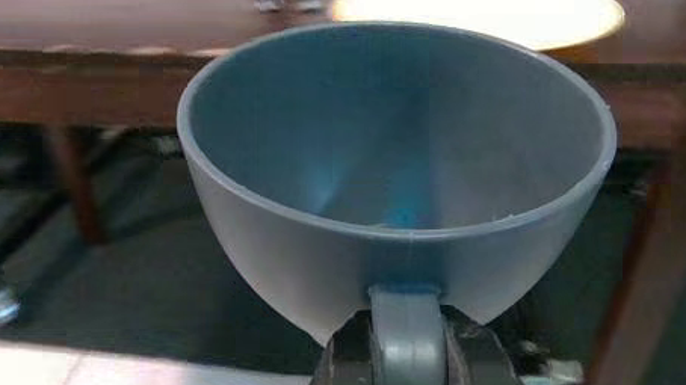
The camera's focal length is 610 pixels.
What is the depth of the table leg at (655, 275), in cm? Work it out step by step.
Physical size ≈ 5.0 cm
Endpoints: (625, 263), (682, 287)
Size in the image = √((682 − 625)² + (287 − 263)²) = 62 px
Depth = focal length × physical size / size in the image = 610 × 5.0 / 62 = 49.2 cm
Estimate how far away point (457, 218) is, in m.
0.18
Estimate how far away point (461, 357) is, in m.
0.09
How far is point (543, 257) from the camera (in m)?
0.11
